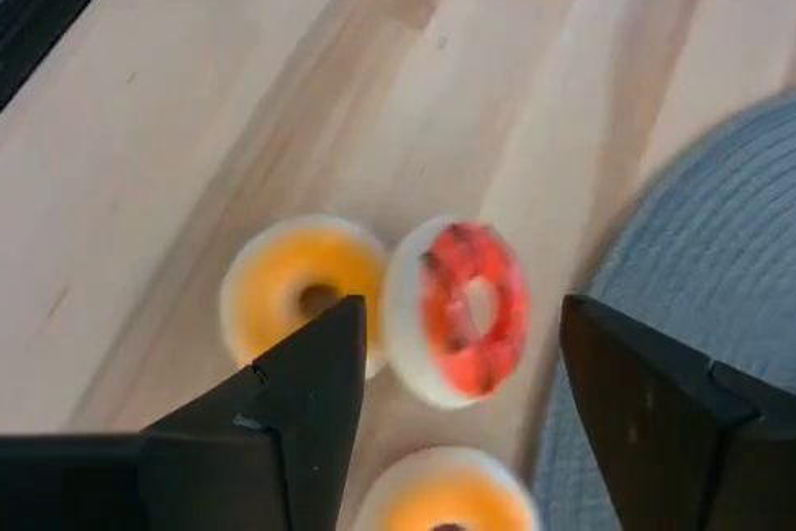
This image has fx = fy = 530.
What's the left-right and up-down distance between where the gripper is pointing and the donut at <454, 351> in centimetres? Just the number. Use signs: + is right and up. [-0.3, -1.4]
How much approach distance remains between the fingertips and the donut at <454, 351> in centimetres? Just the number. 1.1
